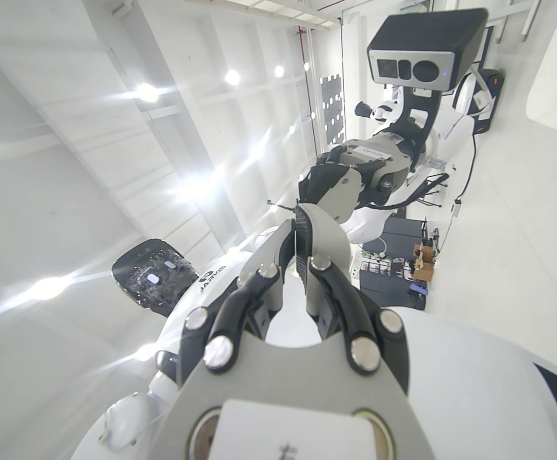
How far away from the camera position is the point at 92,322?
344.6 centimetres

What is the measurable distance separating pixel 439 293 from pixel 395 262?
4.536 feet

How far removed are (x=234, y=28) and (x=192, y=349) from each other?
655.9cm

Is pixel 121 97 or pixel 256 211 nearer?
pixel 121 97

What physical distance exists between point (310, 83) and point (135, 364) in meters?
9.13

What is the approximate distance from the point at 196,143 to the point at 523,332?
5.56m

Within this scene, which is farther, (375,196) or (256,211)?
(256,211)

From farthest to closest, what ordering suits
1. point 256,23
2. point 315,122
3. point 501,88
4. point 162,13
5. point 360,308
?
point 315,122 > point 256,23 > point 162,13 > point 501,88 > point 360,308

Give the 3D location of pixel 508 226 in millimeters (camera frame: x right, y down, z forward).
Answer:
(1856, 100, 1687)

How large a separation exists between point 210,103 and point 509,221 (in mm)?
5415

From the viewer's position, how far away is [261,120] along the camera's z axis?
5.64 metres

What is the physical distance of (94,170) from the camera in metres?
3.30

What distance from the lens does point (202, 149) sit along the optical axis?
4545mm

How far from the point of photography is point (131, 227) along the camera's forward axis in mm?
3849

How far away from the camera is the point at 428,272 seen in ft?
13.24

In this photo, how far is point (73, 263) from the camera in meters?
3.28

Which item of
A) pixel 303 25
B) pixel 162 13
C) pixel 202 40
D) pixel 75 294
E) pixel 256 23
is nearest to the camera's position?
pixel 75 294

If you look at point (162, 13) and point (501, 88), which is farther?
point (162, 13)

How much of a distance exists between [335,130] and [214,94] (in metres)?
4.46

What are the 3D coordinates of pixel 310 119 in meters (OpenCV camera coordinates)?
(0.585, -3.672, 7.394)

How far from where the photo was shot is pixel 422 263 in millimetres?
4102

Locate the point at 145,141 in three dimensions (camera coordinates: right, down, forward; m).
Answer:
(-2.931, -1.441, 3.787)

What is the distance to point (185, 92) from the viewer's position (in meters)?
4.05
